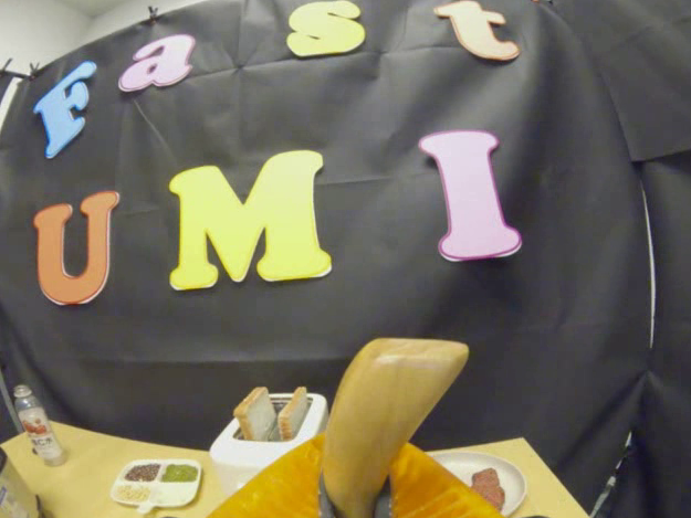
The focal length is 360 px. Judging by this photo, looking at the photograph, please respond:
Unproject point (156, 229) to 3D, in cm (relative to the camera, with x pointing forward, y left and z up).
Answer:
(73.1, 43.4, 8.9)

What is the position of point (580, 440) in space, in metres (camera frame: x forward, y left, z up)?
(0.600, -0.572, -0.473)

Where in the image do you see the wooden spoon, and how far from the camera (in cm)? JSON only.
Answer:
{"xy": [379, 421], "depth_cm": 8.4}

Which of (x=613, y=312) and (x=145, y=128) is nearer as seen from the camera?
(x=613, y=312)

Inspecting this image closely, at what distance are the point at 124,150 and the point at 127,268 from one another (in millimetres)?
358

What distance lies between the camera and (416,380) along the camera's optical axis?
85mm

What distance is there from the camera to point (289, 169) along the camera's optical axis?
2.439 ft

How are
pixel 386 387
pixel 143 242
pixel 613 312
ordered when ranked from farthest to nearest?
pixel 143 242
pixel 613 312
pixel 386 387

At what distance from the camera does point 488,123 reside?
2.268 ft

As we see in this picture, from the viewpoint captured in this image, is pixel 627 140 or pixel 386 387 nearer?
pixel 386 387

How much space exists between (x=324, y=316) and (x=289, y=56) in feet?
2.42

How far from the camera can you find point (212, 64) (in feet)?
2.55

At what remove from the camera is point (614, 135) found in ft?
2.09

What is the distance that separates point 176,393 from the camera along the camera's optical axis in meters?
0.67

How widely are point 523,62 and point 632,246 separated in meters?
0.58

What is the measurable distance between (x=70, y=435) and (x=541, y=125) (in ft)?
4.53

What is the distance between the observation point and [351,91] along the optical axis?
2.452ft

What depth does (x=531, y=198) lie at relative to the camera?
2.184 ft
